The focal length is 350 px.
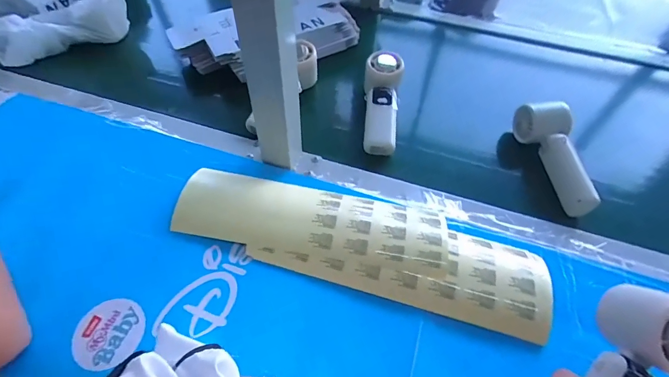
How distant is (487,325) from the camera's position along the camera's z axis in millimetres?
339

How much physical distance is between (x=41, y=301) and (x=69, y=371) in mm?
76

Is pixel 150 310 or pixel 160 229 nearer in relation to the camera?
pixel 150 310

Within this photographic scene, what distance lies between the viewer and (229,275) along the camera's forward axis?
1.202 ft

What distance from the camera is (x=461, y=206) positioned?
436 mm

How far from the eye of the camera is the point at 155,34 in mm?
655

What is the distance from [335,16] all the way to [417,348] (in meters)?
0.520

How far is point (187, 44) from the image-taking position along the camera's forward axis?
1.811 ft

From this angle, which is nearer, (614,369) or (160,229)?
(614,369)

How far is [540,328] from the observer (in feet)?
1.097

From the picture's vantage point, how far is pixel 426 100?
2.690 m

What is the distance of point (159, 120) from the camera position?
50.4cm

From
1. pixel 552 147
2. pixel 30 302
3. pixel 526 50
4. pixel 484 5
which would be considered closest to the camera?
pixel 30 302

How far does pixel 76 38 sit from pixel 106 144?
25.5 centimetres

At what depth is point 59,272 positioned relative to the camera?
35.5 centimetres

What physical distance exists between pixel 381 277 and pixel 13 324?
34.0cm

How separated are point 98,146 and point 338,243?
1.114 feet

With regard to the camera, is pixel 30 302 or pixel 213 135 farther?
pixel 213 135

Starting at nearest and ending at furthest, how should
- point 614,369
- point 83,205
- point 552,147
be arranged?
point 614,369
point 83,205
point 552,147

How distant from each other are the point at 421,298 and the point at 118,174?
38.3cm

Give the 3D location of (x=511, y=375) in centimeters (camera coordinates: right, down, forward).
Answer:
(16.2, 17.1, 32.3)

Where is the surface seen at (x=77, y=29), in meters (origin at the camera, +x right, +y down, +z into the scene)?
(-0.416, -0.258, 0.572)

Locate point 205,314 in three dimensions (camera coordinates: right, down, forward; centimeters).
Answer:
(-12.5, 12.2, 34.2)
